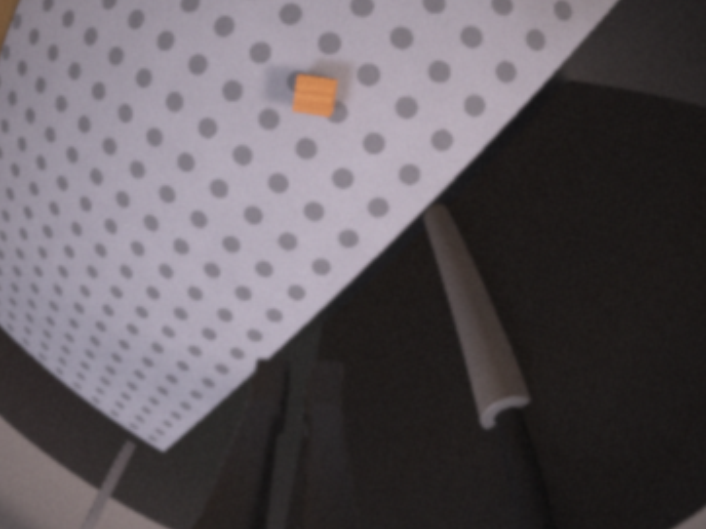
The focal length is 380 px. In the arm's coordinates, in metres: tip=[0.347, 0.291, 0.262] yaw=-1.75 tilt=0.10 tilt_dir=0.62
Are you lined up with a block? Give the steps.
Block: at (314, 94)
Where the gripper would land: (351, 145)
Gap right in the image ~ -0.032 m
Gap up in the image ~ 0.054 m
Image right, in the arm's axes = (cos(yaw), sin(yaw)) = (cos(-1.75), sin(-1.75)) = (-0.178, -0.984)
Image up, in the arm's axes = (-sin(yaw), cos(yaw)) = (0.984, -0.178)
Move = gap right * image right + gap up * image up = -0.032 * (-0.178, -0.984) + 0.054 * (0.984, -0.178) = (0.059, 0.022) m
Target = tip + move = (0.347, 0.291) + (0.059, 0.022) = (0.406, 0.313) m
Length of the move = sqrt(0.059**2 + 0.022**2) = 0.063 m
Lined up (within 0.02 m)? 0.063 >= 0.02, so no
